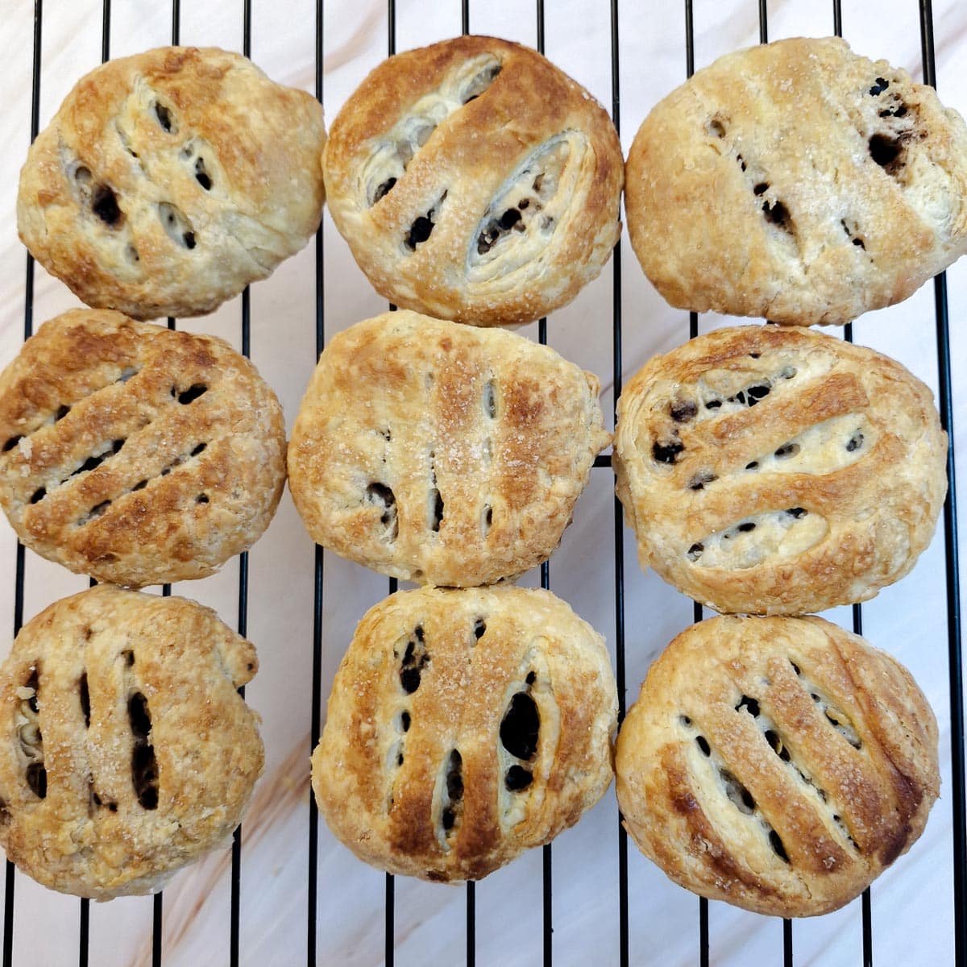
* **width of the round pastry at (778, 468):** 8.0cm
